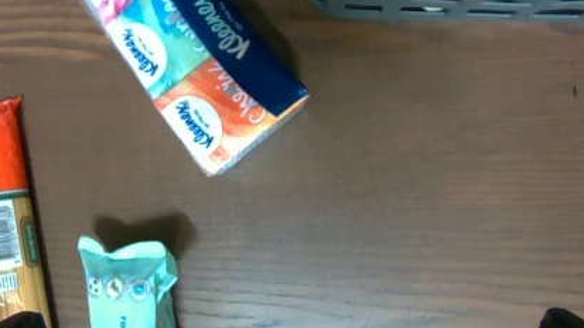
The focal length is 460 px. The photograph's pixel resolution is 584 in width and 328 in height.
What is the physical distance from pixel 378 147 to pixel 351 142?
0.018 metres

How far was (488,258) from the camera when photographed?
1.007 feet

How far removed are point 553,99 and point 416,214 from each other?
0.385 feet

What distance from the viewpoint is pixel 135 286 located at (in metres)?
0.265

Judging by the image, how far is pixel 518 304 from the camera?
1.002ft

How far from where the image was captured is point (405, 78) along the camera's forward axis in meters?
0.313

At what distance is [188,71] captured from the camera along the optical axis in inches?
10.10

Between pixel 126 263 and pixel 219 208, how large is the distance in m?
0.070

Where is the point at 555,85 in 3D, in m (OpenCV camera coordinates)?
(0.173, -0.051, 0.312)

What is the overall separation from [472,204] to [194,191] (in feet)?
0.611

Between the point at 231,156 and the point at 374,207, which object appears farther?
the point at 374,207

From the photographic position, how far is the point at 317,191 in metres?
0.310

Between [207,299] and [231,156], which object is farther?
[207,299]

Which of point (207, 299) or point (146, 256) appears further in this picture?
point (207, 299)

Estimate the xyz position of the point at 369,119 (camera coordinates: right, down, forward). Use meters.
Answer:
(0.052, -0.030, 0.312)

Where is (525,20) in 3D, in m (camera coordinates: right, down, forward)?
(0.151, -0.093, 0.308)

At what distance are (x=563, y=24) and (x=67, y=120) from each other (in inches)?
13.49

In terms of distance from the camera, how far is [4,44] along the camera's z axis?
31.9cm

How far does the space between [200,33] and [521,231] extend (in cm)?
23.9

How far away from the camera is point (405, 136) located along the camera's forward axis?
0.311 meters

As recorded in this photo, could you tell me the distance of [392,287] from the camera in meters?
0.307
